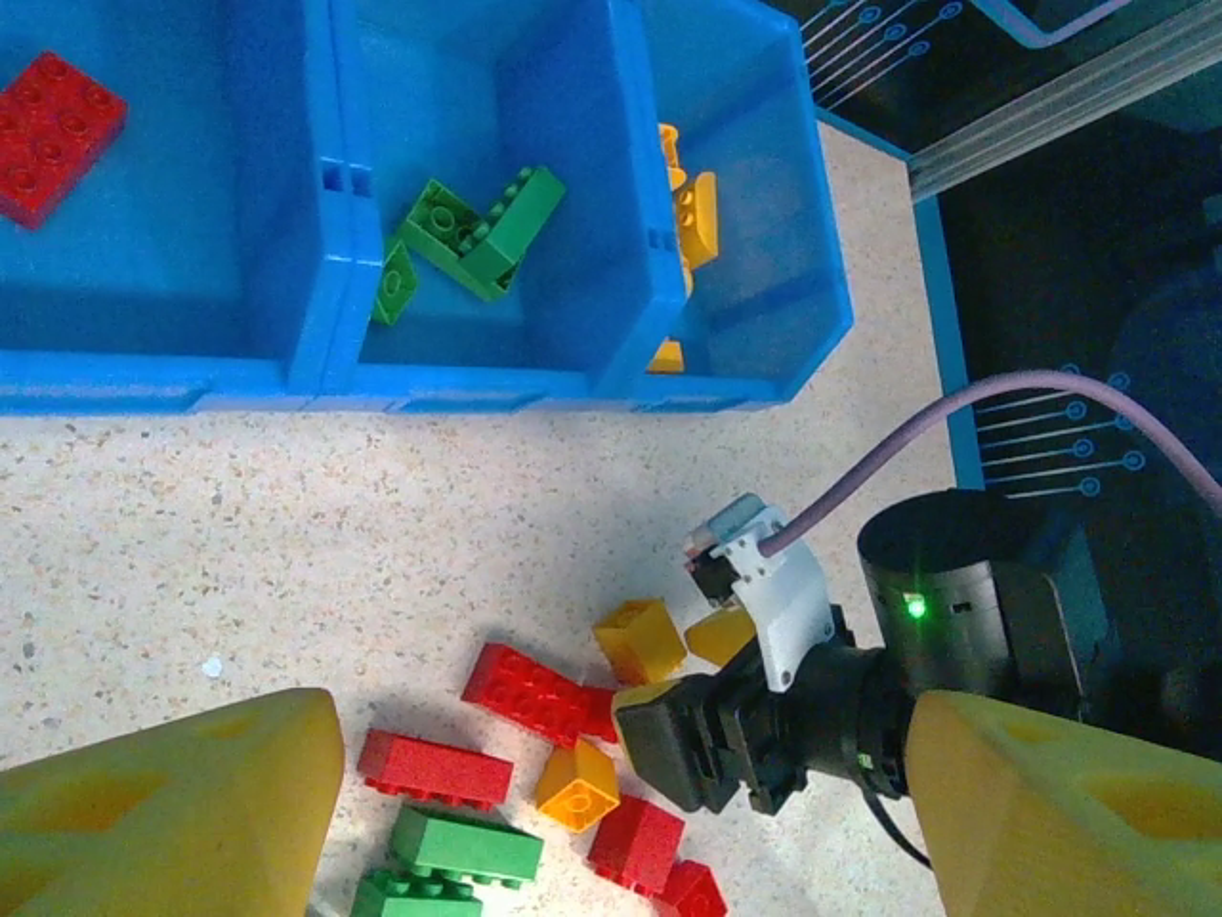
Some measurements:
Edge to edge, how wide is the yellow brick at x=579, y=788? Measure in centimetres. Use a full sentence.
The physical width of the yellow brick at x=579, y=788 comes out to 4.3 centimetres.
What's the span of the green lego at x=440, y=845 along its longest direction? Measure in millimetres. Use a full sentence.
Along its longest axis, the green lego at x=440, y=845 measures 70 millimetres.
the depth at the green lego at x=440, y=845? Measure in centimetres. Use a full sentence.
The range from the camera to the green lego at x=440, y=845 is 32.5 centimetres.
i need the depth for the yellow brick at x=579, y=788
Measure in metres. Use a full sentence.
The yellow brick at x=579, y=788 has a depth from the camera of 0.383 metres.
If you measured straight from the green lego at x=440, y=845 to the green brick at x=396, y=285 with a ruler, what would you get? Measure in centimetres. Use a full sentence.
The direct distance between the green lego at x=440, y=845 and the green brick at x=396, y=285 works out to 26.2 centimetres.
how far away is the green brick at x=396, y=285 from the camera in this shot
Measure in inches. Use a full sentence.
The camera sees the green brick at x=396, y=285 at a depth of 14.6 inches.
